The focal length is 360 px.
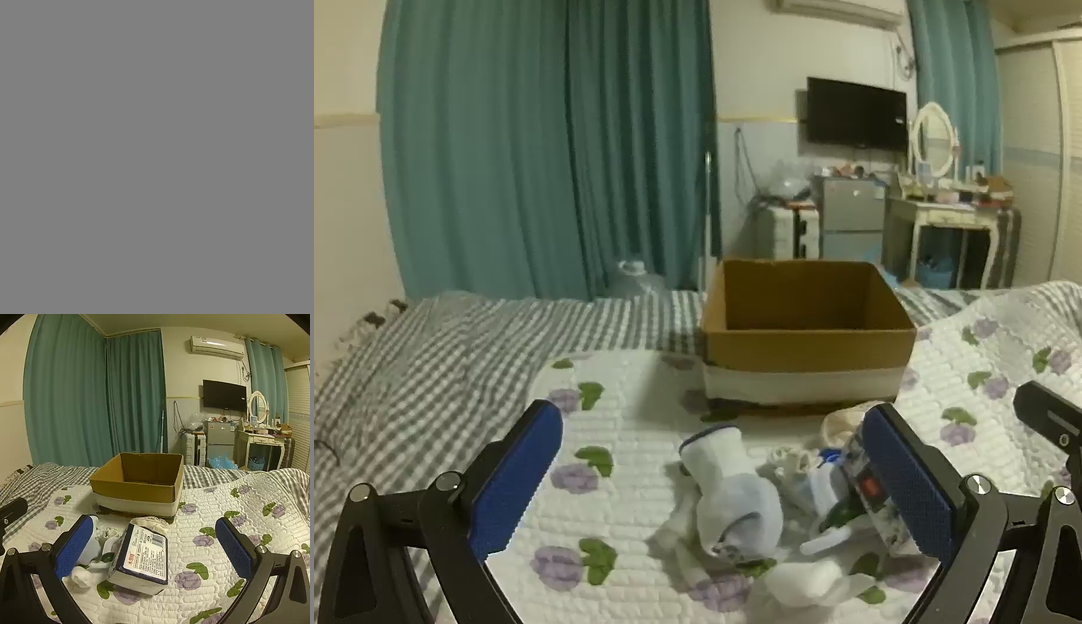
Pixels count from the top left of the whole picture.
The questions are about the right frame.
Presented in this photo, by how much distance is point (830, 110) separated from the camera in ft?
6.05

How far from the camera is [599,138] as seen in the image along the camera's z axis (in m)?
2.00

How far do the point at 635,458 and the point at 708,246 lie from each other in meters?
1.97

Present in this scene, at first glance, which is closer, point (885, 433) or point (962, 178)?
point (885, 433)

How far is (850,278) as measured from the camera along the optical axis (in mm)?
466

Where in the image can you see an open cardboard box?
(805, 331)

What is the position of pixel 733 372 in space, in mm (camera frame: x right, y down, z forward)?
(34, 57, 342)

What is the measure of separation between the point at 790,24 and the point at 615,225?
5.710 ft

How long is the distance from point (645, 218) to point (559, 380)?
1931 millimetres

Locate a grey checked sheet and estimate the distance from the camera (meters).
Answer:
(416, 366), 0.381 meters

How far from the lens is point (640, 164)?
82.33 inches

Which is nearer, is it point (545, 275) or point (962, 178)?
point (545, 275)

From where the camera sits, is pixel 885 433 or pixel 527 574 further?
pixel 527 574

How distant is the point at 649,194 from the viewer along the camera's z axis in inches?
85.53

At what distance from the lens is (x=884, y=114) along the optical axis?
1826 mm

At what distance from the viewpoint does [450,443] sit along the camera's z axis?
0.30 m

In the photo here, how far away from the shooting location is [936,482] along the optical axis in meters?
0.06

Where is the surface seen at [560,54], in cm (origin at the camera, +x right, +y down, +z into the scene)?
(-83.8, -153.9, 166.1)

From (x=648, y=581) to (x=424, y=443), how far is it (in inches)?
10.13

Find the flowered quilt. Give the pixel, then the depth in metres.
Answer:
(618, 554), 0.236 metres
